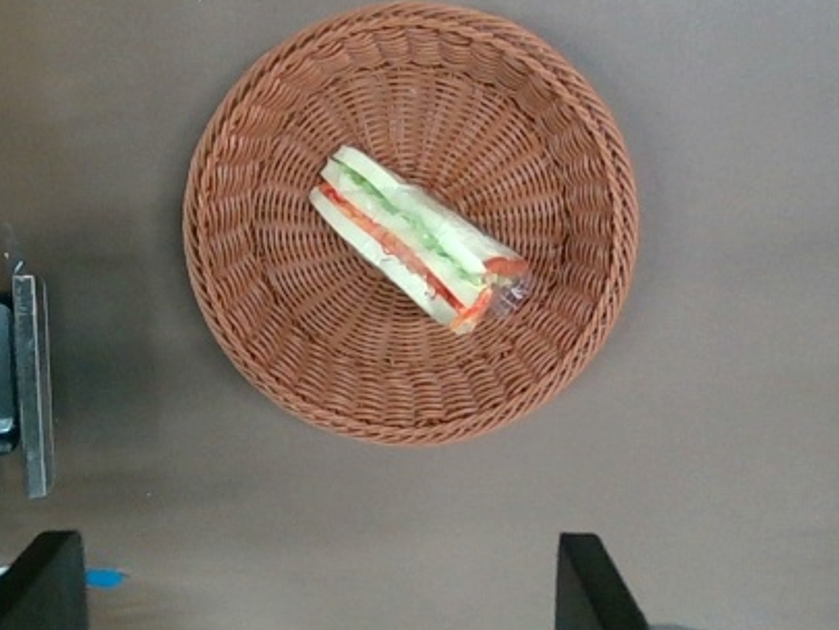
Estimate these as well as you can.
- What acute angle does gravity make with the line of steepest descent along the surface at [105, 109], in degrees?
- 90 degrees
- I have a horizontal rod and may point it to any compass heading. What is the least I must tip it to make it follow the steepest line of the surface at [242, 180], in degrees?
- 57 degrees
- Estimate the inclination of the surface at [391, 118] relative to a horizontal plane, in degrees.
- 4 degrees
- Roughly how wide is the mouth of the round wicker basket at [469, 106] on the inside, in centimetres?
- 27cm
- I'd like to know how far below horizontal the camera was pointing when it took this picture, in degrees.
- 71 degrees
